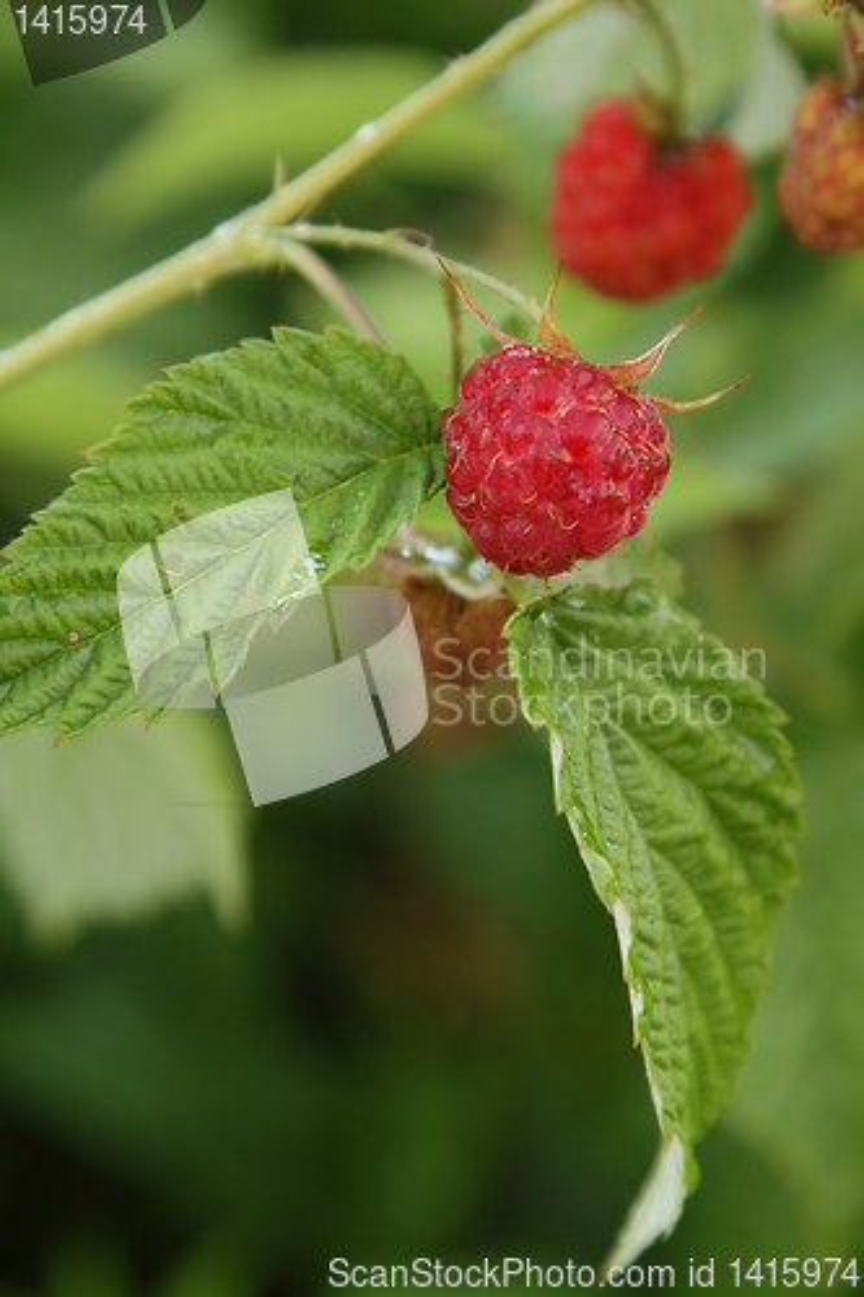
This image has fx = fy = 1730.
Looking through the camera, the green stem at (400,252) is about 119 millimetres away.
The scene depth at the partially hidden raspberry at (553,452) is 109 millimetres.
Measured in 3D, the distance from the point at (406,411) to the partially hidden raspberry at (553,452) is 12 millimetres.
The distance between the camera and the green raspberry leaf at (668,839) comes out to 118 millimetres.
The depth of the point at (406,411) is 116 millimetres.
